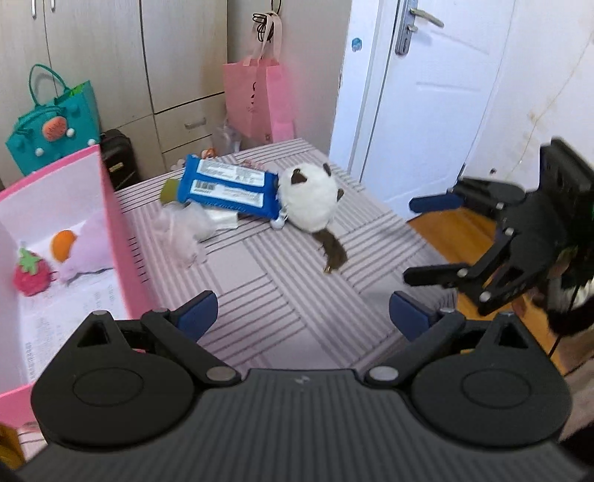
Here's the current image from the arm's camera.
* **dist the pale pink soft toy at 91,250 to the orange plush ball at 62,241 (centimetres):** 5.7
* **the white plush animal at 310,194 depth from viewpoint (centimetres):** 32.4
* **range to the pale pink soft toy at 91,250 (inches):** 10.2
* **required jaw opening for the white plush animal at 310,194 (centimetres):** 7.2
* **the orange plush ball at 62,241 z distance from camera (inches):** 10.1
